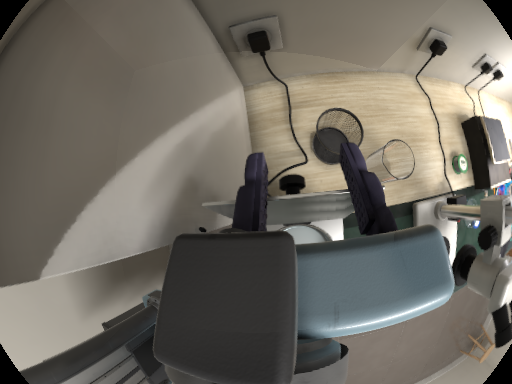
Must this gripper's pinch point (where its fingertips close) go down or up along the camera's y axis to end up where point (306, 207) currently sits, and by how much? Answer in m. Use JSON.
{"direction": "down", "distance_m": 0.033}

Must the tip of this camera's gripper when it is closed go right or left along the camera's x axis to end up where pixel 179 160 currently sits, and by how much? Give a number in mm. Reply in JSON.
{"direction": "left", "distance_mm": 66}

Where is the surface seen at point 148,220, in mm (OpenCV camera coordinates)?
(-62, 16, 90)

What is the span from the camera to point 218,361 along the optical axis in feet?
0.07

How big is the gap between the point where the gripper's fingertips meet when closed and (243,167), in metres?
0.19

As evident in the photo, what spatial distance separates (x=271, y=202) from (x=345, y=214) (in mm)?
114

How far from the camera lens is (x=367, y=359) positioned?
859 millimetres

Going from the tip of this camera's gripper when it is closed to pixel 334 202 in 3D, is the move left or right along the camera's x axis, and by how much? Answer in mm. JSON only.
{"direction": "right", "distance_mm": 52}

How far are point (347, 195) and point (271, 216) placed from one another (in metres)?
0.08

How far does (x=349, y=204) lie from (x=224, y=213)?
0.11 meters

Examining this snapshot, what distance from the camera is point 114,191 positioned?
6.9cm

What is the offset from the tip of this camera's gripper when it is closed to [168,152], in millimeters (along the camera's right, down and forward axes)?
(-70, -7, -1)

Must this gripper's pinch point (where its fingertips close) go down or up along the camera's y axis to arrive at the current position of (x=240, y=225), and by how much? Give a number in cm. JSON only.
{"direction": "down", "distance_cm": 3.6}

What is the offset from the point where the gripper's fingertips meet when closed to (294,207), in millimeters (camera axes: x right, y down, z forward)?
(23, 33, 20)

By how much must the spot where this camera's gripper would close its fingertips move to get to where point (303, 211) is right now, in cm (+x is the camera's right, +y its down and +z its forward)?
(3.5, 3.8, 3.7)

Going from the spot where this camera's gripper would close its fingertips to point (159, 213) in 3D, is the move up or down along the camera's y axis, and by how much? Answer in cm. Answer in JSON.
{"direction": "down", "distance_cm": 3.4}

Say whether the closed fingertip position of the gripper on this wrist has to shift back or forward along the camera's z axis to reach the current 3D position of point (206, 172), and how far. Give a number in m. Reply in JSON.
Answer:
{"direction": "forward", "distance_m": 0.054}

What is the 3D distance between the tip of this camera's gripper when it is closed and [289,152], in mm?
269

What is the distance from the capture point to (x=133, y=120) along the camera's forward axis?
83mm

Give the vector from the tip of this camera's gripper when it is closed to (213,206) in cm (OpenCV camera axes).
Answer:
(-3.8, 3.1, 1.0)
